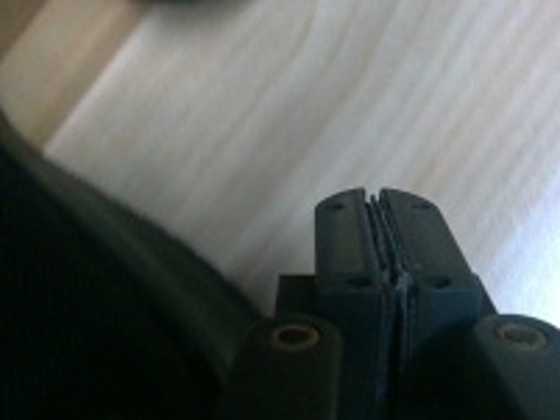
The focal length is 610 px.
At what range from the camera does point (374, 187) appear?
0.507 ft

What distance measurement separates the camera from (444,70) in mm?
155

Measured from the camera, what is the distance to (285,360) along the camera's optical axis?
0.233 ft

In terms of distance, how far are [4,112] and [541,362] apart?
160 millimetres

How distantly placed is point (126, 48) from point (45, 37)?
0.024 metres

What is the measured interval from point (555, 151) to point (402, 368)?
9.0cm

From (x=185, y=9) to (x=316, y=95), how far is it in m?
0.046

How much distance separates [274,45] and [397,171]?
48mm

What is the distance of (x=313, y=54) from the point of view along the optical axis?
0.163m

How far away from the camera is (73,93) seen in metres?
0.174

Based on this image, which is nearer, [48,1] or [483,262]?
[483,262]

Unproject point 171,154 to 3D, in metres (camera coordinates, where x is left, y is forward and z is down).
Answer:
(0.029, 0.166, -0.015)

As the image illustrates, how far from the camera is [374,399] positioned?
0.083 m

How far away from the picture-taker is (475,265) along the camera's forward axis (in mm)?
146

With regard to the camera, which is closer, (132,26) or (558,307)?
(558,307)

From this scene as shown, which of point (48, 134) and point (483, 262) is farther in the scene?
point (48, 134)

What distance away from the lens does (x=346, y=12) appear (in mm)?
163

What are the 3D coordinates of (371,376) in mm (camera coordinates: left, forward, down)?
(-13, 82, 23)

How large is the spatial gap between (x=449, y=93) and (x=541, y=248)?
46 millimetres

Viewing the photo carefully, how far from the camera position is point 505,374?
0.066 metres

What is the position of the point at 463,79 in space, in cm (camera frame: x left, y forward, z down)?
(-4.7, 15.4, -3.4)
